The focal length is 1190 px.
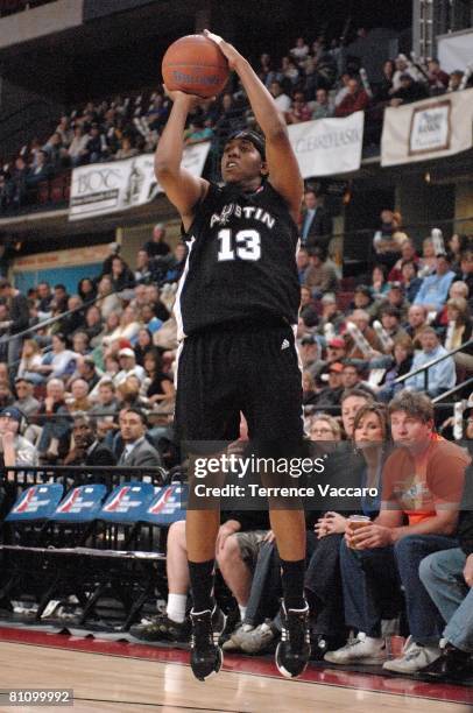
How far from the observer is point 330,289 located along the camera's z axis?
14633 millimetres

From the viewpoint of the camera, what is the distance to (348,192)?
18.8 m

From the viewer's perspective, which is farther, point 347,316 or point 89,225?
point 89,225

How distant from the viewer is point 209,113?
66.9 feet

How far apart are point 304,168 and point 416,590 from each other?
1142cm

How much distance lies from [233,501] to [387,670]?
1.60 metres

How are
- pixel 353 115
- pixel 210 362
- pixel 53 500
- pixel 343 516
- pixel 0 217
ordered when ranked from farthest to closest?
pixel 0 217 > pixel 353 115 > pixel 53 500 > pixel 343 516 > pixel 210 362

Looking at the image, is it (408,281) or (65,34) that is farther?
(65,34)

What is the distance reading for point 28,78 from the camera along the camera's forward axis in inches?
1046

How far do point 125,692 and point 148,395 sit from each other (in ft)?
25.6

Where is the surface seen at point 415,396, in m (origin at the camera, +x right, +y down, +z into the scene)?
(0.98, 0.22, 6.48)

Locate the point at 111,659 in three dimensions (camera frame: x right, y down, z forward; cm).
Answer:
(-72, 174, 681)

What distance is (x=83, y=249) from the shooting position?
25.5 m

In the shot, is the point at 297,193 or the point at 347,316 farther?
the point at 347,316

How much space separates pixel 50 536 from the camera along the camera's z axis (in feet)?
30.8

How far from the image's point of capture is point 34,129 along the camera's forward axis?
87.1ft

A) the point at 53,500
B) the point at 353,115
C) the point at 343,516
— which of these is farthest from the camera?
the point at 353,115

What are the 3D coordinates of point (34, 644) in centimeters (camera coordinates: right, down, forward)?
(-127, 181, 744)

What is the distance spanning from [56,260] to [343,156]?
10656 mm

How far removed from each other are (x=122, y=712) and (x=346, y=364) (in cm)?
704

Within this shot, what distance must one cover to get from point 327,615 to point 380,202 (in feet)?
46.4

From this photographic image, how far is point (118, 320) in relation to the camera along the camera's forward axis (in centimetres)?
1683

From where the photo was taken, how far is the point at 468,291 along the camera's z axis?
1265 cm
